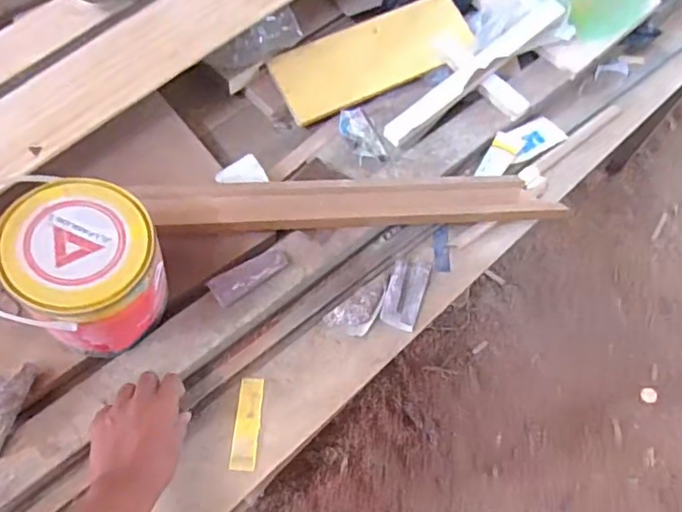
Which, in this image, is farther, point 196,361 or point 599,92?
point 599,92

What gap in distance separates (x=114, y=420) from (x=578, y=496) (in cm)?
120.7

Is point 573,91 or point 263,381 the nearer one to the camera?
point 263,381

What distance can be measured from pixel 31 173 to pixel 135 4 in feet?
1.008

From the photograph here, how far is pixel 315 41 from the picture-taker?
0.938 metres

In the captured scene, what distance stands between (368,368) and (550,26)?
61.8cm

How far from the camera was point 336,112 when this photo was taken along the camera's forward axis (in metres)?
0.915

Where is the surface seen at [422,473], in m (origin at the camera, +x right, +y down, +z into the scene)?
(0.196, 0.526, 1.379)

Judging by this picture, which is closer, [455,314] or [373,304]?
[373,304]

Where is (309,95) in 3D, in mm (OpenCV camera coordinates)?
(-48, -247, 900)

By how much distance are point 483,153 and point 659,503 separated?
1056 mm

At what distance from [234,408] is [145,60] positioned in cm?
47.6

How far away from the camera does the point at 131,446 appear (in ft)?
1.847

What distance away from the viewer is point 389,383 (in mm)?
1465

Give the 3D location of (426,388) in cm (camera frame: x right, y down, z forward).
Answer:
(22.1, 34.1, 147.2)

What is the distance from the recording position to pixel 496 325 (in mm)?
1571

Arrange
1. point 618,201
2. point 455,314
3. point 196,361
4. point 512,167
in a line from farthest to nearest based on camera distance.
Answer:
point 618,201 → point 455,314 → point 512,167 → point 196,361

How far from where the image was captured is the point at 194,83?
3.035 ft

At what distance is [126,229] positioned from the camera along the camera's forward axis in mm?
597

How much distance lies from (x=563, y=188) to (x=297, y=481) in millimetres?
877

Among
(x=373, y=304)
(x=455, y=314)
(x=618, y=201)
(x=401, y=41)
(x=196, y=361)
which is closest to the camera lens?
(x=196, y=361)

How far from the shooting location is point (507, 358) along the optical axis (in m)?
1.529

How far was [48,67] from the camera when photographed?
31.42 inches
